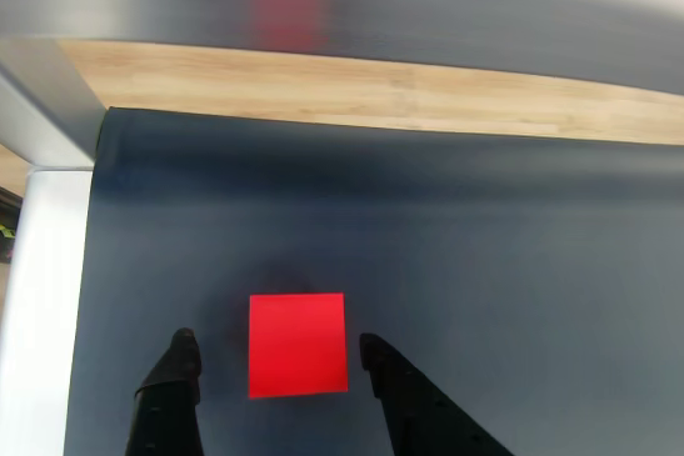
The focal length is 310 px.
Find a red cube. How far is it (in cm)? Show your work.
Pixel: (296, 342)
Endpoints: (297, 294), (297, 395)
Apparent size = 395 - 294 = 101 px
Real size ≈ 3.0 cm
Distance from the camera = focal length * real size / apparent size = 310 * 3.0 / 101 = 9.2 cm
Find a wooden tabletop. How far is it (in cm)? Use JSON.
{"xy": [415, 90], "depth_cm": 109.8}
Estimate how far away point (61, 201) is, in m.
0.125
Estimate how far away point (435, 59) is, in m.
0.080
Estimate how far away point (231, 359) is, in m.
0.120
